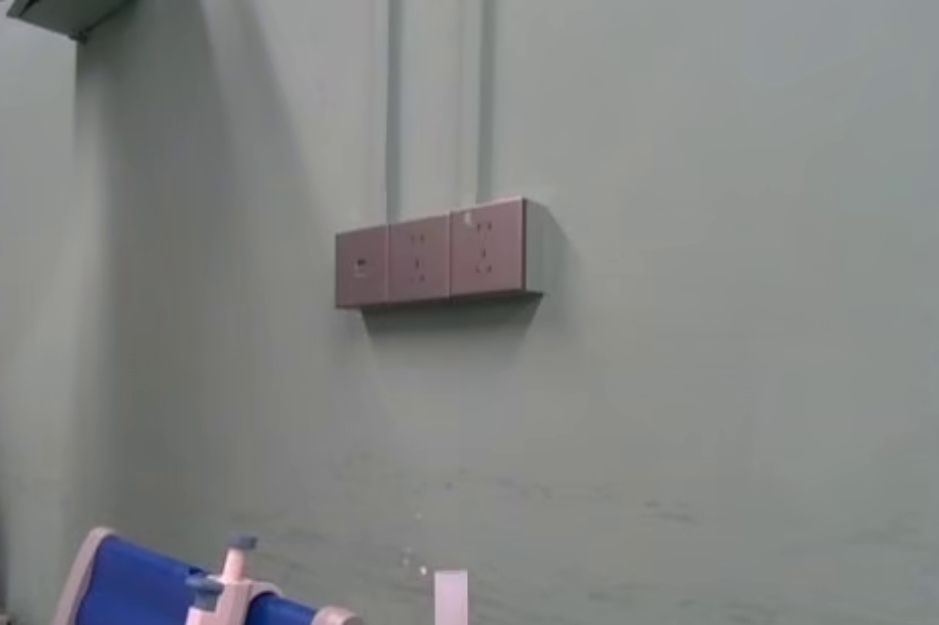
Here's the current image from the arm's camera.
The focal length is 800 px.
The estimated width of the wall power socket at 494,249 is 8.6 cm.
